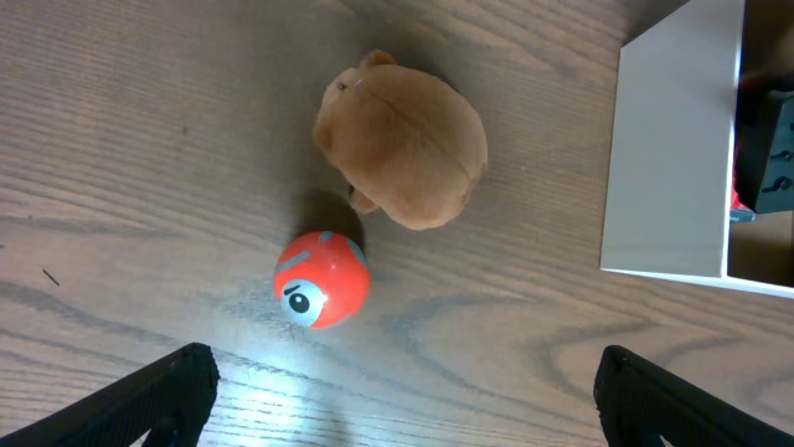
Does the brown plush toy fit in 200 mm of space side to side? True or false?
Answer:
True.
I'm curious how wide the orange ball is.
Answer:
Approximately 55 mm.
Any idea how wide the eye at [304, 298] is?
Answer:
Approximately 26 mm.
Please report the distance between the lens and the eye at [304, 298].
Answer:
Approximately 224 mm.
